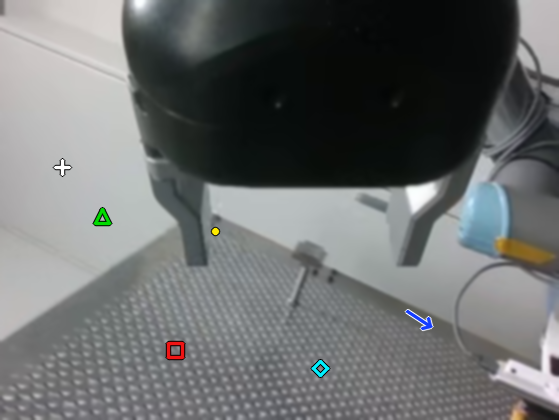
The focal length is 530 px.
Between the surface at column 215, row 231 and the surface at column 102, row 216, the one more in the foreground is the surface at column 215, row 231.
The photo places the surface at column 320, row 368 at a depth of 0.71 meters.
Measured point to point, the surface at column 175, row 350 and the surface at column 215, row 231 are 0.32 meters apart.
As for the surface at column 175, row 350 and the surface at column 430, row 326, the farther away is the surface at column 430, row 326.
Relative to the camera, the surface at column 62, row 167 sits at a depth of 1.67 meters.
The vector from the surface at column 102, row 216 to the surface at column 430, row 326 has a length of 1.15 meters.
